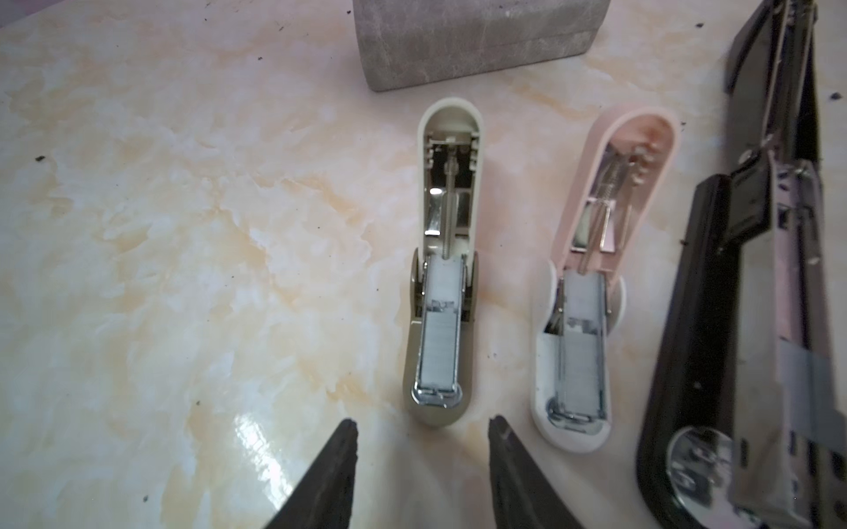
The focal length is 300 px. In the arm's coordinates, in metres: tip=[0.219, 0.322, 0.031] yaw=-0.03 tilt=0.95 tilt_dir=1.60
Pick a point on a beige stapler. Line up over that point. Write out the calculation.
Beige stapler: pixel (440, 321)
Where the gripper would land: (423, 433)
Gap right in the image ~ 0.009 m
Gap up in the image ~ 0.036 m
Image right, in the arm's axes = (cos(yaw), sin(yaw)) = (cos(-0.03), sin(-0.03)) = (1.000, -0.030)
Image up, in the arm's axes = (-sin(yaw), cos(yaw)) = (0.030, 1.000)
Move = gap right * image right + gap up * image up = 0.009 * (1.000, -0.030) + 0.036 * (0.030, 1.000) = (0.010, 0.036) m
New position = tip + move = (0.219, 0.322) + (0.010, 0.036) = (0.229, 0.358) m
Distance to move = sqrt(0.010**2 + 0.036**2) = 0.037 m
Lined up to begin with (within 0.02 m)? 0.037 >= 0.02, so no
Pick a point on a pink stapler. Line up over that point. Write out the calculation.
Pink stapler: pixel (579, 329)
Where the gripper would land: (423, 433)
Gap right in the image ~ 0.062 m
Gap up in the image ~ 0.032 m
Image right, in the arm's axes = (cos(yaw), sin(yaw)) = (cos(-0.03), sin(-0.03)) = (1.000, -0.030)
Image up, in the arm's axes = (-sin(yaw), cos(yaw)) = (0.030, 1.000)
Move = gap right * image right + gap up * image up = 0.062 * (1.000, -0.030) + 0.032 * (0.030, 1.000) = (0.063, 0.030) m
New position = tip + move = (0.219, 0.322) + (0.063, 0.030) = (0.282, 0.352) m
Distance to move = sqrt(0.063**2 + 0.030**2) = 0.070 m
Lined up to begin with (within 0.02 m)? 0.070 >= 0.02, so no
